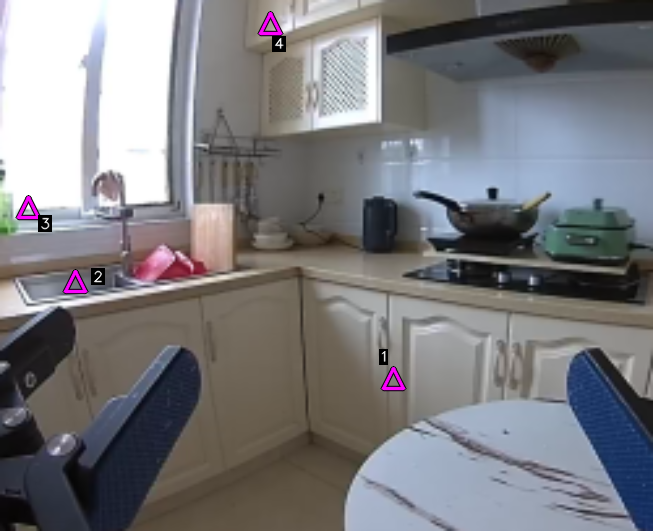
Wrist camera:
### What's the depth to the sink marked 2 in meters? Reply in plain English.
From the lens, the sink marked 2 is about 1.31 metres away.

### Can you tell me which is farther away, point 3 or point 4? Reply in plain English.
Depth comparison of point 3 and point 4: the farther is point 4.

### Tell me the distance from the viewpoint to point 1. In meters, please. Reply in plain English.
The image puts point 1 at a depth of 1.40 metres.

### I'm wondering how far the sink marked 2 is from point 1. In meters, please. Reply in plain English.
The distance of point 1 from the sink marked 2 is about 1.10 metres.

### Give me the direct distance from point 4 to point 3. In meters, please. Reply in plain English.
Point 3 lies at a distance from point 4 of about 1.33 metres.

